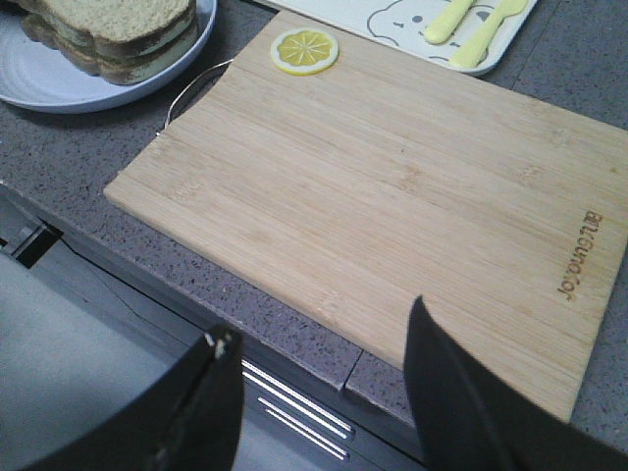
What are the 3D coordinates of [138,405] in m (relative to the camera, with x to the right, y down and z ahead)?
(-0.028, 0.029, 0.079)

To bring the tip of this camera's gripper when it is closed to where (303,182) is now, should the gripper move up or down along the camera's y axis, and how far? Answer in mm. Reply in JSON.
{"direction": "up", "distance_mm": 62}

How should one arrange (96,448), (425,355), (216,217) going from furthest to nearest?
(216,217) → (425,355) → (96,448)

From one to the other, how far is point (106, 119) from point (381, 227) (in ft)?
0.823

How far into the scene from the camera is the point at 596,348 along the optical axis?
0.294 m

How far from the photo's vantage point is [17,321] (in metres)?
1.229

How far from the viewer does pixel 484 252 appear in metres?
0.312

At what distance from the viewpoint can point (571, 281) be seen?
299 mm

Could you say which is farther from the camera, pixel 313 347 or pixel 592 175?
pixel 592 175

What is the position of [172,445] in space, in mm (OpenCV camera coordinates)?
(-19, 30, 67)

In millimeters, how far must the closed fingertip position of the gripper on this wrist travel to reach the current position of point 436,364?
34

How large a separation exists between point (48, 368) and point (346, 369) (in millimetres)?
1117

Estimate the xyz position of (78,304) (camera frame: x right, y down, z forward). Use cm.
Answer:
(-59.4, 20.6, 124.7)

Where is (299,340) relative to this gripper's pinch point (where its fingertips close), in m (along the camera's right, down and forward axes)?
(-0.010, 0.042, 0.188)

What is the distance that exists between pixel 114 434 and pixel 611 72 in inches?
18.78

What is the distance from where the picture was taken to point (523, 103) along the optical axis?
377mm

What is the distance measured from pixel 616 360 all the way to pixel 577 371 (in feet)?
0.124

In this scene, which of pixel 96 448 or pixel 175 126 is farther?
pixel 175 126

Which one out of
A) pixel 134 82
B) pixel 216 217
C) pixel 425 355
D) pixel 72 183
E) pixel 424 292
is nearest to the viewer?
pixel 425 355

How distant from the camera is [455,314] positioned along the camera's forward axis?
292 millimetres

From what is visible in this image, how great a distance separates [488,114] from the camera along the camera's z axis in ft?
1.225

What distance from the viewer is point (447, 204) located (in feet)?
1.090

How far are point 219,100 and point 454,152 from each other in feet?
0.623

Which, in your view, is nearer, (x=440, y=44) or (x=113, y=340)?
(x=440, y=44)

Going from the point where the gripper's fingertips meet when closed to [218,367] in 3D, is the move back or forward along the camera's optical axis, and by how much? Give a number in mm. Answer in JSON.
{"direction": "back", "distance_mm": 26}

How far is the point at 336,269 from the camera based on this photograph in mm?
311

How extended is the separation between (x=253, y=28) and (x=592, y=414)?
40.9cm
